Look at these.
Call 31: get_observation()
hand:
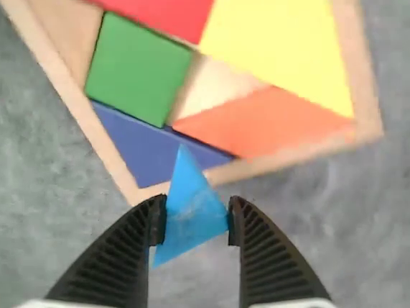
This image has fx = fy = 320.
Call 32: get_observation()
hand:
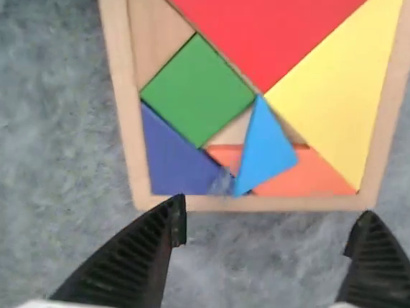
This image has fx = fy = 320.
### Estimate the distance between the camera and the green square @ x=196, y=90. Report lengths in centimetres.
about 13.5 cm

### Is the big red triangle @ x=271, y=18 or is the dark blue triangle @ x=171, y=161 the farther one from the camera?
the dark blue triangle

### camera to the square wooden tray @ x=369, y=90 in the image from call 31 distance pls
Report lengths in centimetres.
about 12.8 cm

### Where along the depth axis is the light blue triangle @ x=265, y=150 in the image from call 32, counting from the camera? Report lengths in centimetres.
about 14.6 cm

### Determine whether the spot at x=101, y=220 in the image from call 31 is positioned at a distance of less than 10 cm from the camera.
no

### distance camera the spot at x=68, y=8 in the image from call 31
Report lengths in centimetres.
about 12.5 cm

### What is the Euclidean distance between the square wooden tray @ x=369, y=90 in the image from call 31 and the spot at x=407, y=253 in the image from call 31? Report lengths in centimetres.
about 10.5 cm

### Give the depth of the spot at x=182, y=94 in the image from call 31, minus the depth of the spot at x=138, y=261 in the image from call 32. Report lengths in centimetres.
5.0 cm

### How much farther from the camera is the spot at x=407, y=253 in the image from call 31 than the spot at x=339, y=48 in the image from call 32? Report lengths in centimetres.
5.1 cm

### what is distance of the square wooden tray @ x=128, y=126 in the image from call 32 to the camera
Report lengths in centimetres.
about 14.5 cm

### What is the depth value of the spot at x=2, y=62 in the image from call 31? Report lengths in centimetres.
about 14.5 cm

